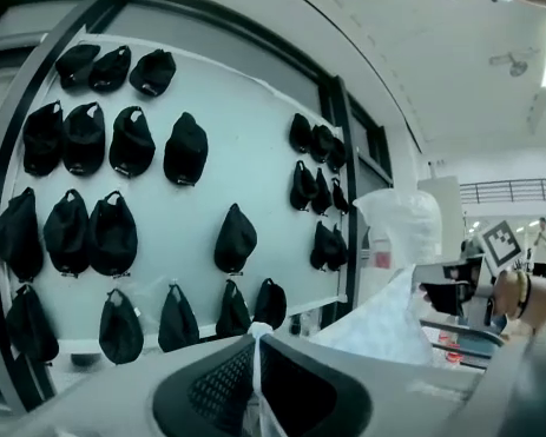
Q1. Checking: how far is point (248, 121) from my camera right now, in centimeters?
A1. Depth: 80.9 cm.

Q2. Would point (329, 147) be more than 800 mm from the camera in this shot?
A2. yes

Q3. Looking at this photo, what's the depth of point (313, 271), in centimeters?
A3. Depth: 97.2 cm.

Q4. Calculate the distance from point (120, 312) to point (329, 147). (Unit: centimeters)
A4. It's about 128.4 cm.

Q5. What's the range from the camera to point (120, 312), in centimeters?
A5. The camera is 37.3 cm from point (120, 312).

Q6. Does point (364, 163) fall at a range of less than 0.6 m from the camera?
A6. no

